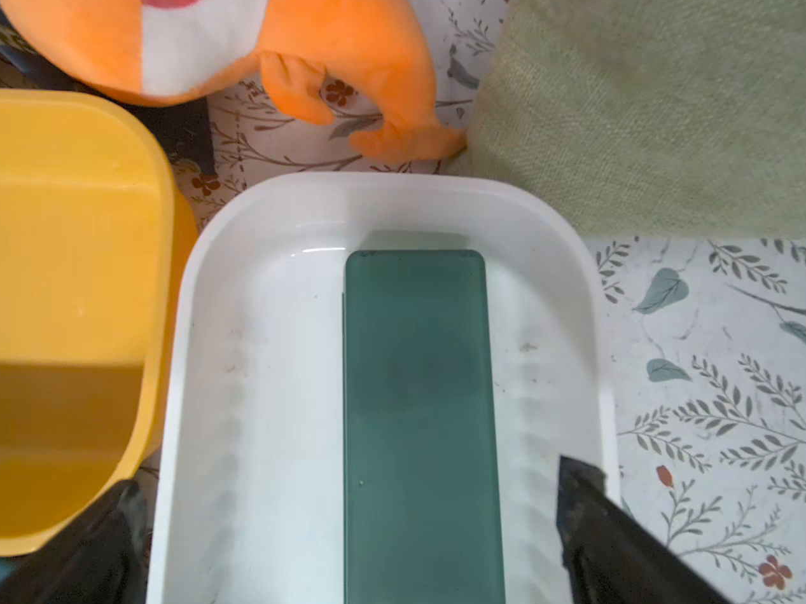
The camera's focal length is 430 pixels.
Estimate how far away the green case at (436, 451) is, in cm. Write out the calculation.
True span ≈ 6.4 cm
Edge pixels: (344, 452), (495, 451)
Apparent span = √((495 − 344)² + (452 − 451)²) = 151 px
Depth = focal length × true span ÷ apparent span = 430 × 6.4 ÷ 151 = 18.2 cm
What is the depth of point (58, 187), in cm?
23.7
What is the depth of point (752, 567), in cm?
21.0
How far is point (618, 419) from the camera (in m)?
0.22
